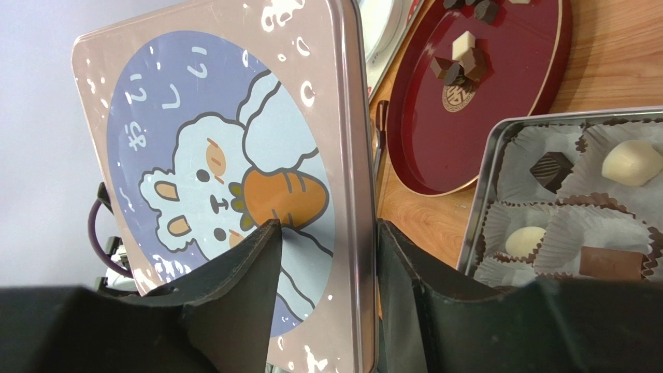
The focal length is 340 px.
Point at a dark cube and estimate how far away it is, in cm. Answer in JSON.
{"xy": [551, 168], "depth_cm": 27.7}
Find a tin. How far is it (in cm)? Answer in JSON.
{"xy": [484, 194], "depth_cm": 30.4}
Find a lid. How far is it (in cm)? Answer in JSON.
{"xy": [218, 155], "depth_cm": 14.6}
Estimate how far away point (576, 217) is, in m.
0.241
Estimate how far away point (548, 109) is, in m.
0.305
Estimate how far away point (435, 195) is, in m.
0.404
